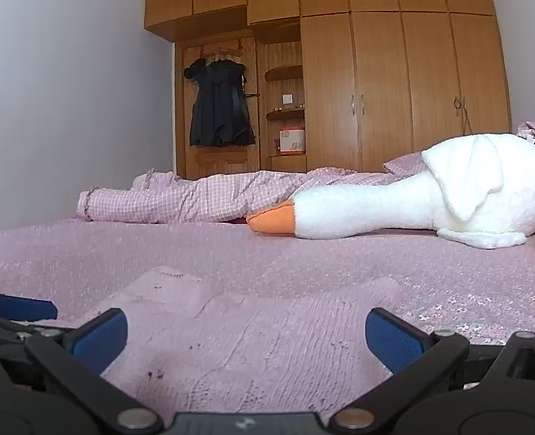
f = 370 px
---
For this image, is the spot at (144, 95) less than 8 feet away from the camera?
No
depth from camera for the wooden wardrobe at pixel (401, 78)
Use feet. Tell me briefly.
Around 8.7 feet.
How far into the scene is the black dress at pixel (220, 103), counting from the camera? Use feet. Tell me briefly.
11.3 feet or so.
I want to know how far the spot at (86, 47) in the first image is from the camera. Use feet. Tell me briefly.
Roughly 8.3 feet.
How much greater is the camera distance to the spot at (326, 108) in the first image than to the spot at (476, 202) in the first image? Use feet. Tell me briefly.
Approximately 6.8 feet.
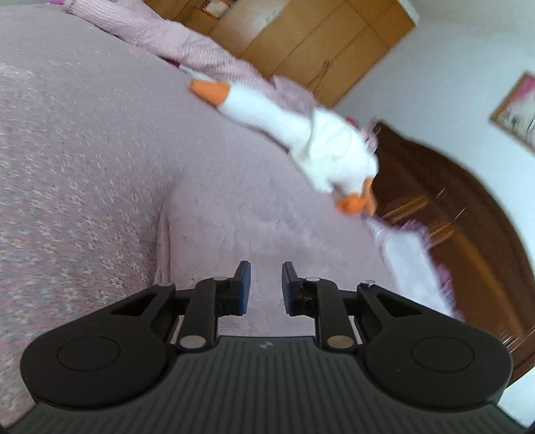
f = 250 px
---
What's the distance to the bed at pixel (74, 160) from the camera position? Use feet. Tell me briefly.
I'd say 0.7 feet.
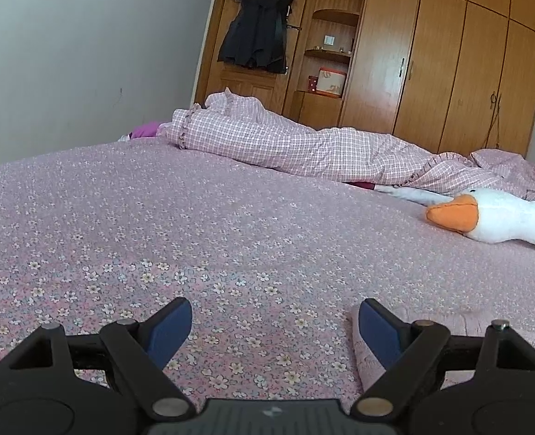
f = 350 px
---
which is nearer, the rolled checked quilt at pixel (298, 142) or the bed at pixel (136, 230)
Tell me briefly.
The bed is nearer the lens.
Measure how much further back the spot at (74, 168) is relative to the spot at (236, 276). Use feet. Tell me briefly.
I'd say 0.8 feet.
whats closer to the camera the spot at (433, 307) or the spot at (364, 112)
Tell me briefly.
The spot at (433, 307), it seems.
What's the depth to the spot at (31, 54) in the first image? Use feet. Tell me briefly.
It's about 6.6 feet away.
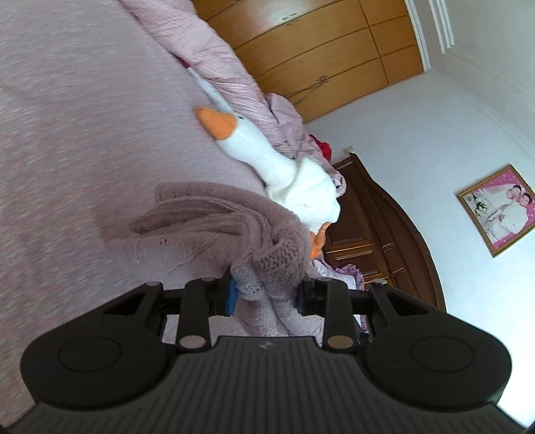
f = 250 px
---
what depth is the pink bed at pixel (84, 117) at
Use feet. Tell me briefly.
Somewhere near 0.9 feet.
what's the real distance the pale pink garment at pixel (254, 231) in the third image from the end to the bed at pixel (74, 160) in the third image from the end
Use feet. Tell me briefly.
I'd say 0.9 feet.
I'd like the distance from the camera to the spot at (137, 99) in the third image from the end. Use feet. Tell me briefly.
That's 1.4 feet.
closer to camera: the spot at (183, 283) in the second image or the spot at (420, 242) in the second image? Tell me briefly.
The spot at (183, 283) in the second image sits closer.
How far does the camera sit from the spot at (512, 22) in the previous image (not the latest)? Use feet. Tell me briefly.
Looks like 6.7 feet.
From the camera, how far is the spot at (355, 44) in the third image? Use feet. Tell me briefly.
It's about 8.0 feet away.
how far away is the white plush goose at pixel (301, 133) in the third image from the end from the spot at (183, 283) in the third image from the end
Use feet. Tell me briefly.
Around 2.5 feet, point to point.
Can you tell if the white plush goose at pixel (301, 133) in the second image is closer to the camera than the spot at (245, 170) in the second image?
No
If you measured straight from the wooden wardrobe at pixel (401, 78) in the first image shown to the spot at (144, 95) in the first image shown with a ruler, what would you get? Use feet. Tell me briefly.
My estimate is 7.6 feet.
